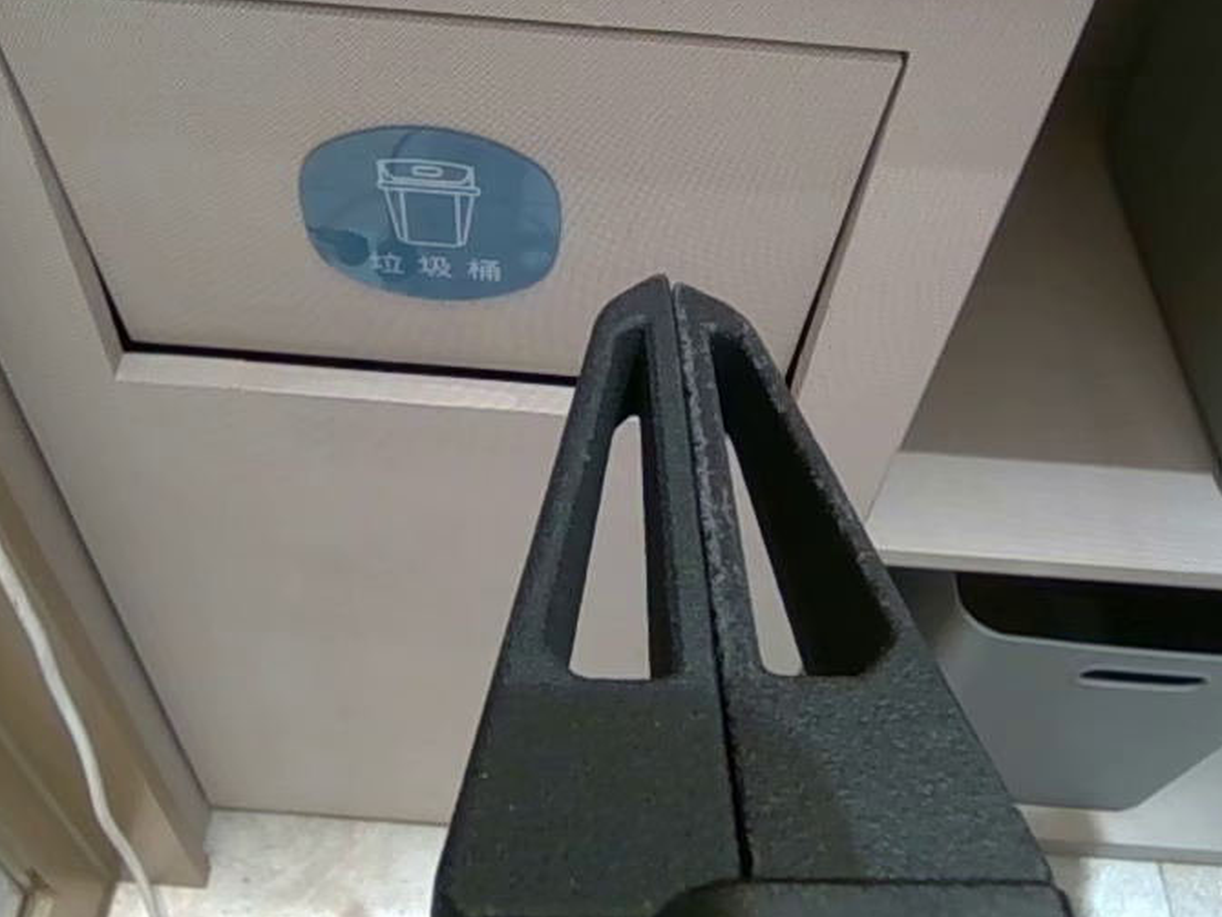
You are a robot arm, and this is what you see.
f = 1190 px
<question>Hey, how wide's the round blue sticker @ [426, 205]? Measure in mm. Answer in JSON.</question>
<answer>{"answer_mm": 98}</answer>
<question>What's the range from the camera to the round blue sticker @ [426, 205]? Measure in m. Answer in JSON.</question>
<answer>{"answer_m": 0.446}</answer>
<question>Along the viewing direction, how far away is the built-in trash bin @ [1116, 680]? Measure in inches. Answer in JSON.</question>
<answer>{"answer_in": 29.0}</answer>
